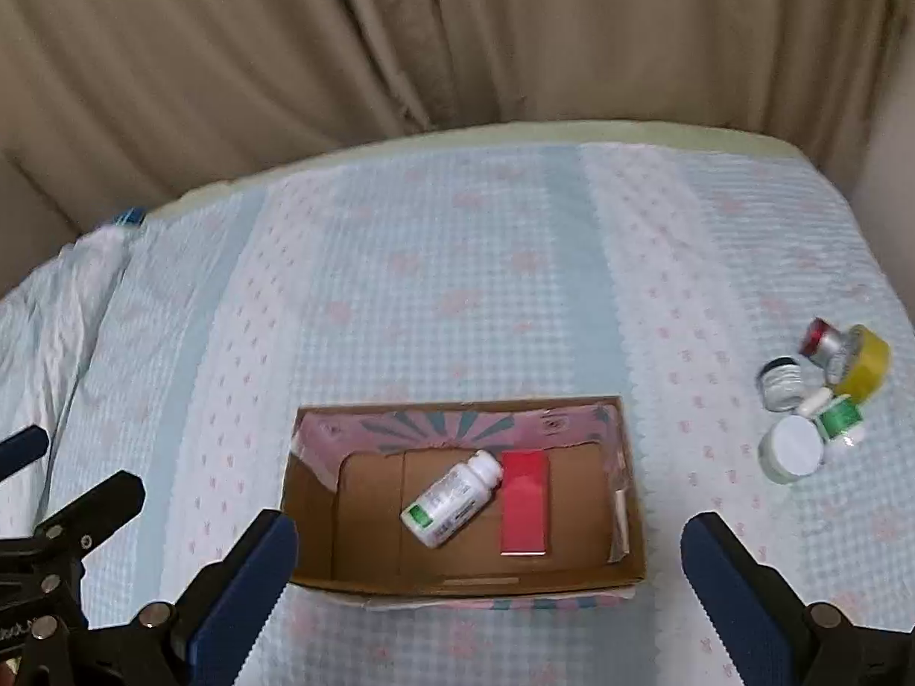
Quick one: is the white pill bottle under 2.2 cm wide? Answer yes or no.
No.
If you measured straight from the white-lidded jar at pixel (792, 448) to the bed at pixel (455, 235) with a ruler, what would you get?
51.8 cm.
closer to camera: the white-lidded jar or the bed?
The white-lidded jar.
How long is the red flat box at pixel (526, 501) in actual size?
10.5 cm.
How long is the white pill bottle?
10.8 cm.
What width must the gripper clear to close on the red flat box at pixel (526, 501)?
4.6 cm.
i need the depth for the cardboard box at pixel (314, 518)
41.8 cm.
